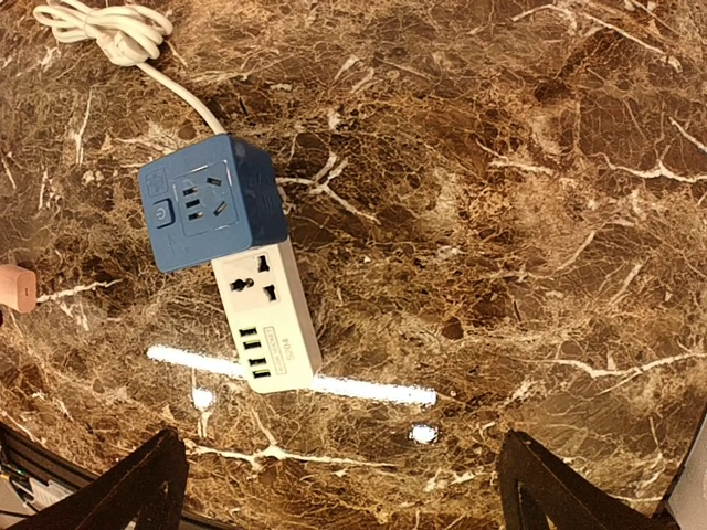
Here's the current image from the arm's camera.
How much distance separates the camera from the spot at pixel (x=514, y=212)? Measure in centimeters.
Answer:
Close to 24.4 cm.
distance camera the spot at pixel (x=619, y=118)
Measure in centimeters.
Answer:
Approximately 22.3 cm.
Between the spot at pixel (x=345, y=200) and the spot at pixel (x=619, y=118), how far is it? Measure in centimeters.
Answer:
22.4 cm
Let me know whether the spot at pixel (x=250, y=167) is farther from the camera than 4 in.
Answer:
yes
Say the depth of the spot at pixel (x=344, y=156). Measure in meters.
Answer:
0.253 m from the camera.
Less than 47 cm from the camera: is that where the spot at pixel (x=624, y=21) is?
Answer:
yes
